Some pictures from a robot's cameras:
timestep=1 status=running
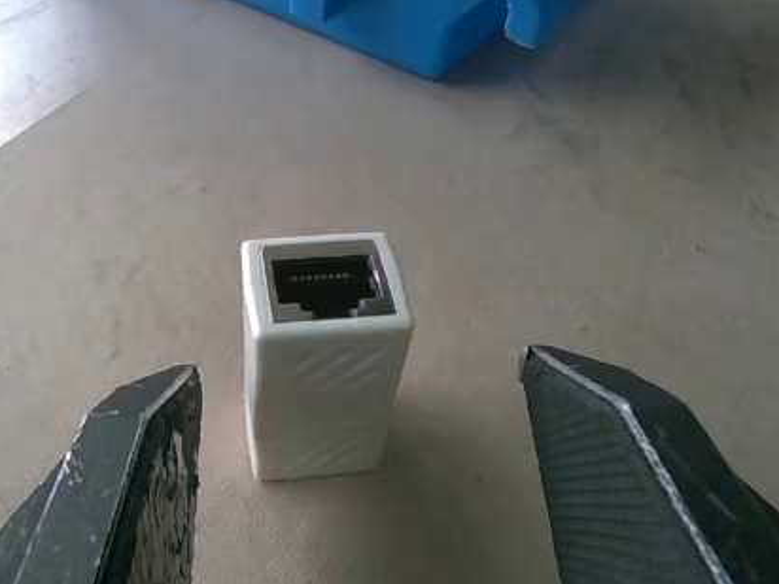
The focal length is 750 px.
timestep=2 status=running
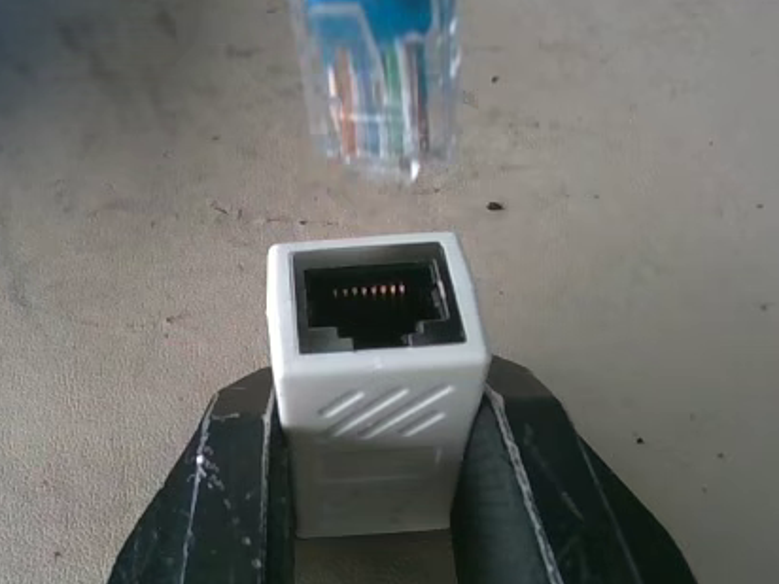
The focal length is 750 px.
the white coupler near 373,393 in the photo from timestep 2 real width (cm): 2.0
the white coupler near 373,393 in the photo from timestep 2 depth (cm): 7.1
